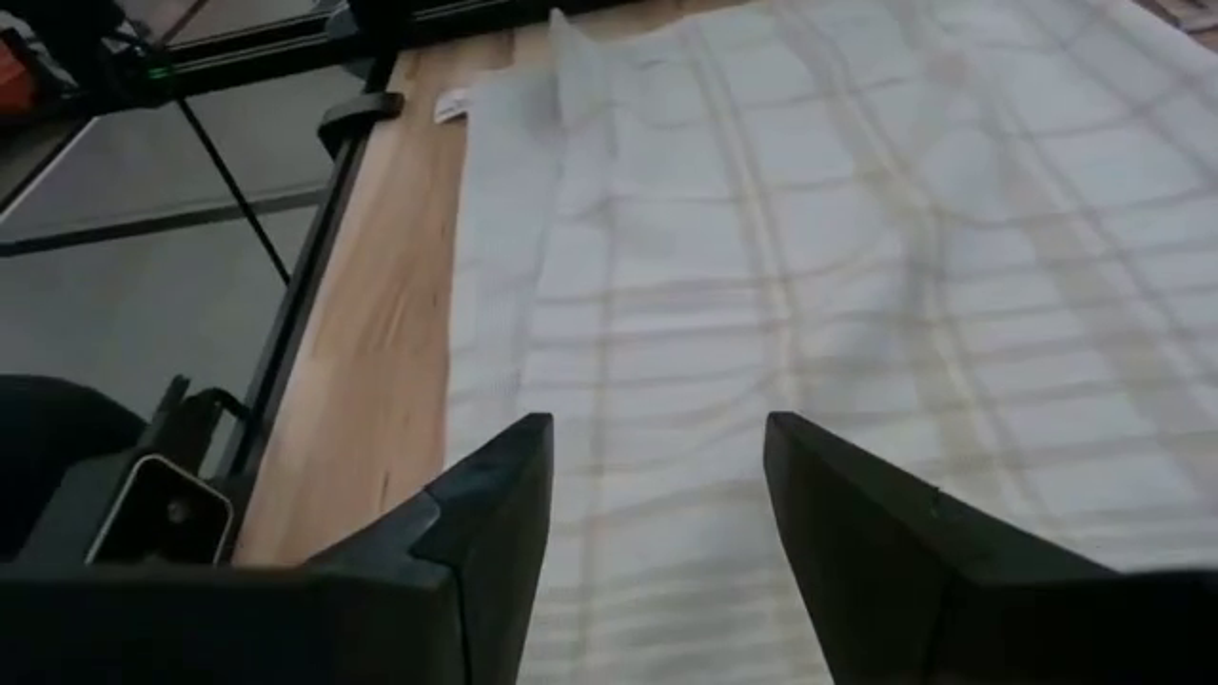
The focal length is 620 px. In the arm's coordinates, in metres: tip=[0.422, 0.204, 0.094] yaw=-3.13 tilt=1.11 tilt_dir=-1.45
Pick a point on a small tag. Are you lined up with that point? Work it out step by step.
Small tag: pixel (453, 101)
Going straight down, the gripper lands at: (710, 623)
Gap right in the picture ≈ -0.134 m
Gap up in the picture ≈ 0.340 m
Picture right, in the arm's axes = (cos(yaw), sin(yaw)) = (cos(-3.13), sin(-3.13)) = (-1.000, -0.012)
Picture up, in the arm's axes = (-sin(yaw), cos(yaw)) = (0.012, -1.000)
Move = gap right × picture right + gap up × picture up = -0.134 × (-1.000, -0.012) + 0.340 × (0.012, -1.000) = (0.138, -0.338) m
Goal = tip + move = (0.422, 0.204) + (0.138, -0.338) = (0.560, -0.134) m
Distance to move = √(0.138² + (-0.338)²) = 0.365 m
Lined up (within 0.02 m)? 0.365 ≥ 0.02, so no
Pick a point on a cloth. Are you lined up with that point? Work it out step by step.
Cloth: pixel (844, 210)
Going straight down, the gripper lands at: (710, 623)
Gap right in the picture ≈ 0.079 m
Gap up in the picture ≈ 0.174 m
Picture right, in the arm's axes = (cos(yaw), sin(yaw)) = (cos(-3.13), sin(-3.13)) = (-1.000, -0.012)
Picture up, in the arm's axes = (-sin(yaw), cos(yaw)) = (0.012, -1.000)
Move = gap right × picture right + gap up × picture up = 0.079 × (-1.000, -0.012) + 0.174 × (0.012, -1.000) = (-0.077, -0.175) m
Goal = tip + move = (0.422, 0.204) + (-0.077, -0.175) = (0.345, 0.029) m
Distance to move = √((-0.077)² + (-0.175)²) = 0.191 m
Lined up (within 0.02 m)? 0.191 ≥ 0.02, so no
